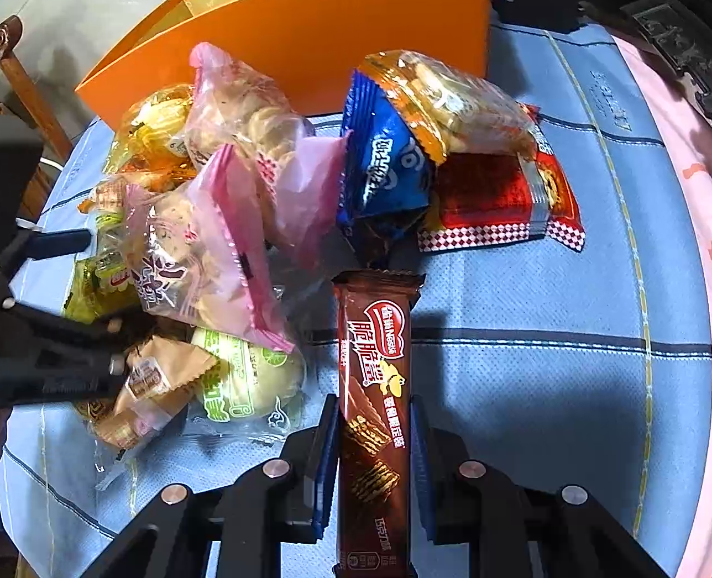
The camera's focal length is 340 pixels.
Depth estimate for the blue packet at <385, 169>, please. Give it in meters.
0.135 meters
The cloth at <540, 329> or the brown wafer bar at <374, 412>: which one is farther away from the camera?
The cloth
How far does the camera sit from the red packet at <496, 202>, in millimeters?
160 millimeters
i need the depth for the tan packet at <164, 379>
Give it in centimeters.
12.5 centimeters
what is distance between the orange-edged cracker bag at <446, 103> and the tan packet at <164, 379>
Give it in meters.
0.160 meters
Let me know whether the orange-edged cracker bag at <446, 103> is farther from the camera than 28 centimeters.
No
